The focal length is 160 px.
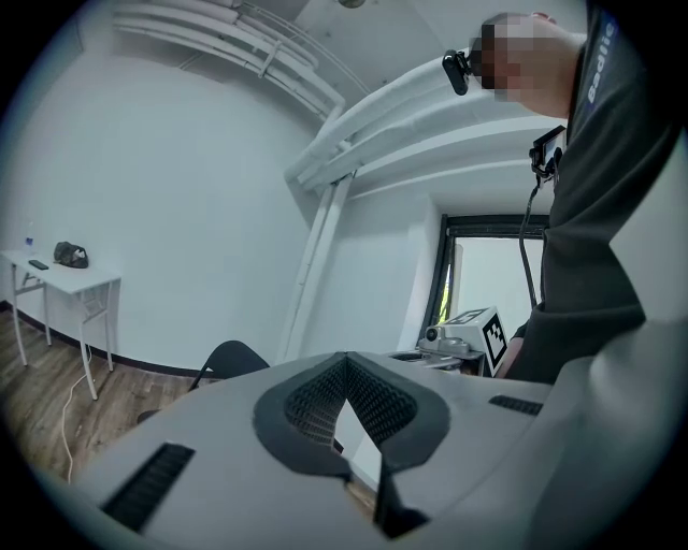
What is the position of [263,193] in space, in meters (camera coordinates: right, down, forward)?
(-0.761, -0.760, 1.341)

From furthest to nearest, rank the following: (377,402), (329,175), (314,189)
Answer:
(314,189) > (329,175) > (377,402)

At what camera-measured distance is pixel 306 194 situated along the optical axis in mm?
1628

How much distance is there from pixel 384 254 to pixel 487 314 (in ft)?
2.980

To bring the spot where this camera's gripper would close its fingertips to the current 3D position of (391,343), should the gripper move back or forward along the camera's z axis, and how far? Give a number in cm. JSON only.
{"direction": "forward", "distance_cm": 73.5}

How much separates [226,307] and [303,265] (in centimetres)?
80.0

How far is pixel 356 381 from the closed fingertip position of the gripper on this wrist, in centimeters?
2.3

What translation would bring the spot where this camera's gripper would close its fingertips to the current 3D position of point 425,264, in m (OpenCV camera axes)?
(0.475, -0.112, 0.807)

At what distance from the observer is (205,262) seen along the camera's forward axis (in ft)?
3.601

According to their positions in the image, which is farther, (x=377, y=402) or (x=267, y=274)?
(x=267, y=274)

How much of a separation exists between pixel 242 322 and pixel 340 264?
1.060m

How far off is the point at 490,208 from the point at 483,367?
118.1 cm

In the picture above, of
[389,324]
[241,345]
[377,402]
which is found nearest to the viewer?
[377,402]

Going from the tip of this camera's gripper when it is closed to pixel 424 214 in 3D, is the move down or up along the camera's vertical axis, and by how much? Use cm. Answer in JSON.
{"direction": "up", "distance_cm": 42.5}

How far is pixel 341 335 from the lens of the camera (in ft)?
3.592

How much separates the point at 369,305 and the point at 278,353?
0.904 meters

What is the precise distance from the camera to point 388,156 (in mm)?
1022

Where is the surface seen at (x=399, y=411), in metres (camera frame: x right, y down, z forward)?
(0.026, 0.065, 0.061)

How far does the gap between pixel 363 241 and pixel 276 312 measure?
3.628 ft

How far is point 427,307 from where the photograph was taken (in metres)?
0.985

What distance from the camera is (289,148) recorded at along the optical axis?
1425mm

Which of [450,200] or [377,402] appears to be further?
[450,200]

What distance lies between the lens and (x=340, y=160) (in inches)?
43.58

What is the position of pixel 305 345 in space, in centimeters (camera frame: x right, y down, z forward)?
(-32.5, 59.1, 126.7)

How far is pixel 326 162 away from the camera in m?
1.254

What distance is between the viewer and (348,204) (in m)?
1.422

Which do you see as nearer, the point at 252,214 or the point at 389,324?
the point at 389,324
